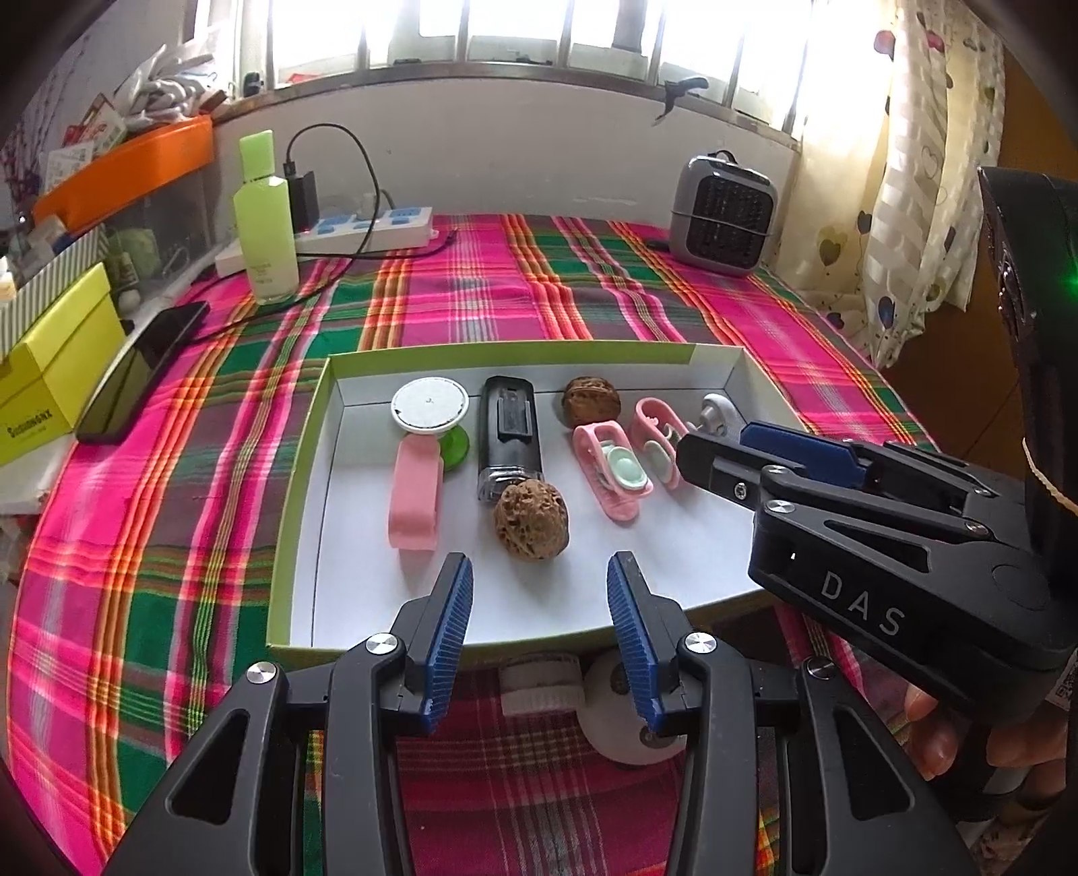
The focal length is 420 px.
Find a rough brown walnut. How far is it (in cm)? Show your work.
Pixel: (529, 512)
Opposite edges: (529, 480), (532, 559)
Size in the image = √((532 − 529)² + (559 − 480)²) = 79 px
Real size ≈ 3.0 cm
Depth = focal length × real size / size in the image = 420 × 3.0 / 79 = 15.9 cm
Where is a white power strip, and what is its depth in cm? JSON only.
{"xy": [409, 226], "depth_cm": 35.8}
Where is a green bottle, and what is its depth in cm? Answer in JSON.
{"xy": [263, 214], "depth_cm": 23.6}
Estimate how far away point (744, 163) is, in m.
0.505
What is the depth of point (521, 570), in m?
0.163
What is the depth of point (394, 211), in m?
0.389
